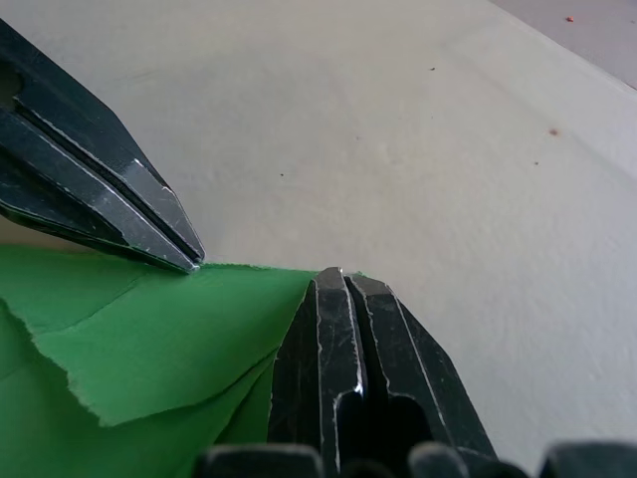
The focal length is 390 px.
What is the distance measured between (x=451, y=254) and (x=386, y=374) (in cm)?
6.5

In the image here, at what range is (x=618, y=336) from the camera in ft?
0.352

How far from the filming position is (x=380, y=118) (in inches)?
5.82

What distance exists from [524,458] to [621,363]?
0.041 meters

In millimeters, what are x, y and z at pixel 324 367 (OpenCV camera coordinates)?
(1, 21, 62)

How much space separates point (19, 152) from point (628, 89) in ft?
0.750

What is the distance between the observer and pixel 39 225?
85mm

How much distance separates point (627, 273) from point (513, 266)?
38mm

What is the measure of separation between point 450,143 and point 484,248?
4.5 centimetres

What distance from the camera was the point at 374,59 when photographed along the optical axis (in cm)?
16.8

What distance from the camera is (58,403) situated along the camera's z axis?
8.0 centimetres

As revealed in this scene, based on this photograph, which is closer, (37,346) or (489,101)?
(37,346)

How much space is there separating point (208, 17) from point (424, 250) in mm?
144

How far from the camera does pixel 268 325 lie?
0.316 feet

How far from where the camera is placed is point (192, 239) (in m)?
0.101

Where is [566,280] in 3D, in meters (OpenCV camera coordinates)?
(0.075, 0.013, 0.115)

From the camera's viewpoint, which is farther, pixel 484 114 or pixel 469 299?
pixel 484 114

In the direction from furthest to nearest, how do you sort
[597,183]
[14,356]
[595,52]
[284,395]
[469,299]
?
[595,52], [597,183], [469,299], [14,356], [284,395]

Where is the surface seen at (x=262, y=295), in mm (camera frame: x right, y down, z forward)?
(-15, 15, 102)

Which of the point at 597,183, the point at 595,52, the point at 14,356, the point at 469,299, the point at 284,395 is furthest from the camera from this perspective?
the point at 595,52

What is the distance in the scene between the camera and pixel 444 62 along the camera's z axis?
6.70 inches

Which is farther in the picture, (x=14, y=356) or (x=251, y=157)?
(x=251, y=157)

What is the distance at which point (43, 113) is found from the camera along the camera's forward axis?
0.272 feet
